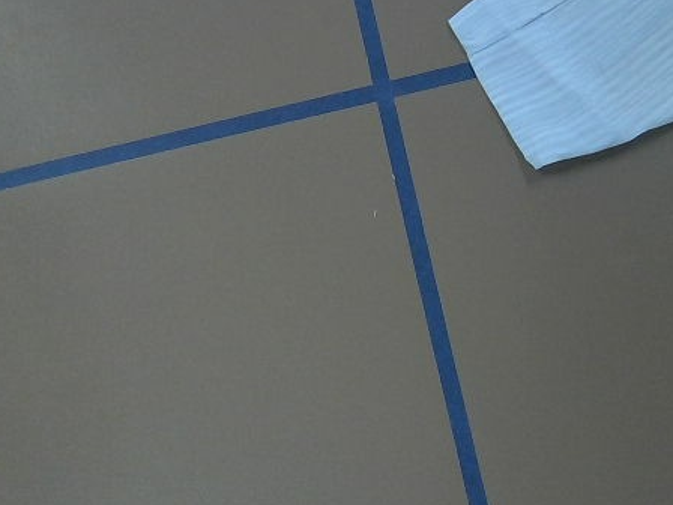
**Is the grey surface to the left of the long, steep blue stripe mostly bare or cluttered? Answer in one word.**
Bare

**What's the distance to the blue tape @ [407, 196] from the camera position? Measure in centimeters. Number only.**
39.0

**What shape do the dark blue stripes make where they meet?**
They make a cross shape.

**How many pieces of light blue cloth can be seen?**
Just one

